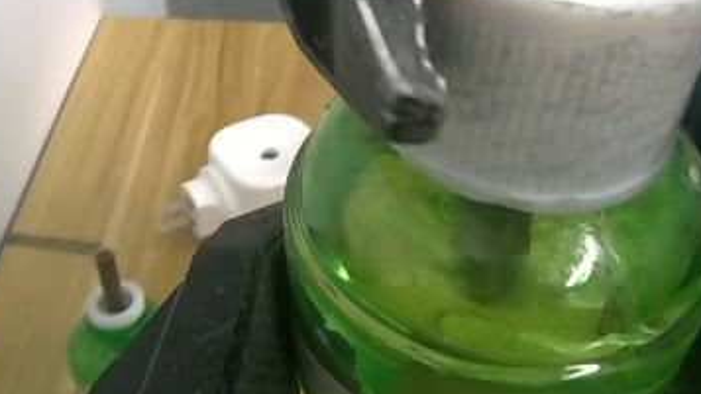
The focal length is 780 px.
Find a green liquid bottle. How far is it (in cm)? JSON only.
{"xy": [493, 351], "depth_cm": 6.3}
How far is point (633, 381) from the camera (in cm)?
6.8
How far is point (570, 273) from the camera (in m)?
0.064
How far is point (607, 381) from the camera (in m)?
0.066
